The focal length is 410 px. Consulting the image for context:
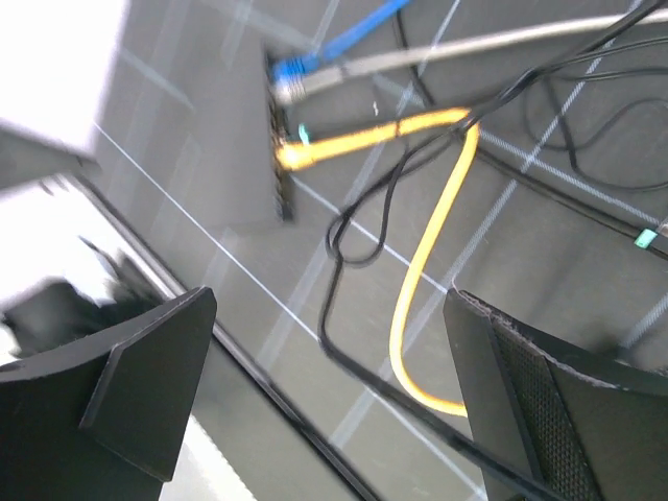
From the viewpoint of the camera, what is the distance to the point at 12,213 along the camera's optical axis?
0.628m

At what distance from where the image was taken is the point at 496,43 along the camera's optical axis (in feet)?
0.885

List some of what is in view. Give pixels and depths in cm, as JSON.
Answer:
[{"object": "yellow plug", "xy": [297, 156], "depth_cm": 35.0}]

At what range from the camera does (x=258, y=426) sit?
1.354ft

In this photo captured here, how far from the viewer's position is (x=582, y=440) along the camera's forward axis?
68mm

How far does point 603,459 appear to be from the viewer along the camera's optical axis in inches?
2.47

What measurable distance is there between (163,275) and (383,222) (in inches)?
11.65

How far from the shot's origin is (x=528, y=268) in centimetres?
27.1

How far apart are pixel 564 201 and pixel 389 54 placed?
169mm

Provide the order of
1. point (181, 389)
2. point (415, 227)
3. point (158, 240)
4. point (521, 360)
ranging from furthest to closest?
point (158, 240)
point (415, 227)
point (181, 389)
point (521, 360)

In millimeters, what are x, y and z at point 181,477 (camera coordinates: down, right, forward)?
(273, -185, 486)

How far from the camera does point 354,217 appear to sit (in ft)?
1.119

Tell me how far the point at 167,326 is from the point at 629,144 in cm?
26.6

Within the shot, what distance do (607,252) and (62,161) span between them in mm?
323

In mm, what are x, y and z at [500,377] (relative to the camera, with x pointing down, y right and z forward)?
(31, 40, 98)

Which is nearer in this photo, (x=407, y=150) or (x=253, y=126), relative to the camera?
(x=407, y=150)

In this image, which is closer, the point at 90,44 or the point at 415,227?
the point at 415,227

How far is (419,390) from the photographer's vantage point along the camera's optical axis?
0.799 feet
